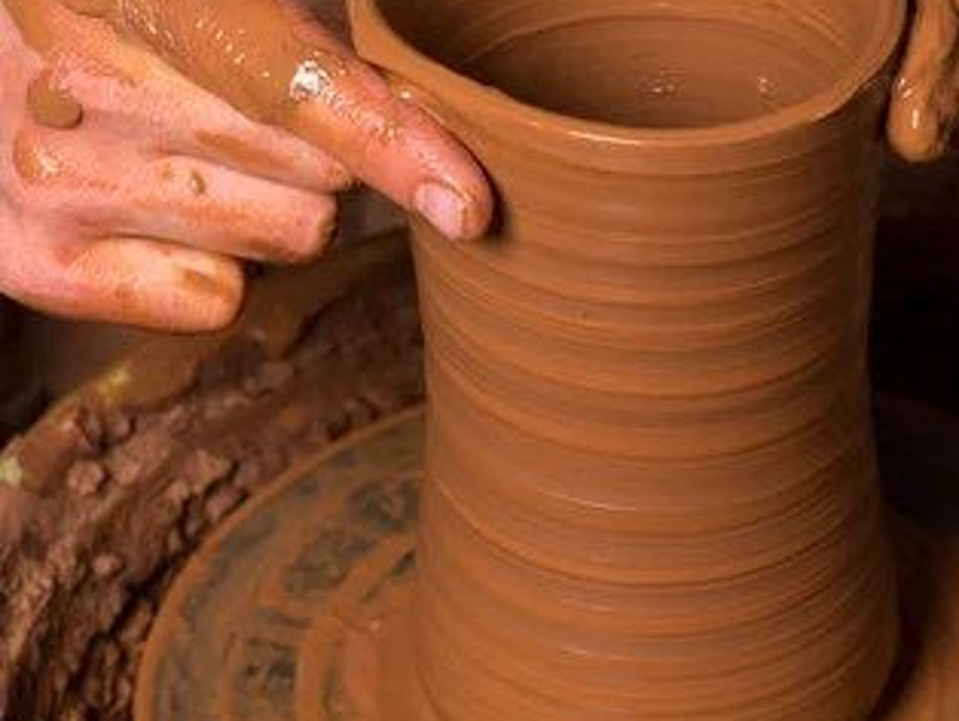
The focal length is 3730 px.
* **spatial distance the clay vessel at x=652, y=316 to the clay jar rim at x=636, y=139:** 44 millimeters.
